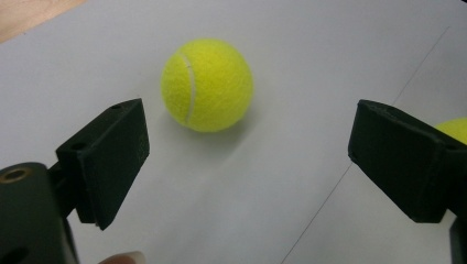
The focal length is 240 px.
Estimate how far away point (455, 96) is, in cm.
23.6
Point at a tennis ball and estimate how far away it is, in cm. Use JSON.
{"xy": [206, 78], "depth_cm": 14.6}
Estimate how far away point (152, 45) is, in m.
0.23
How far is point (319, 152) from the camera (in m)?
0.20
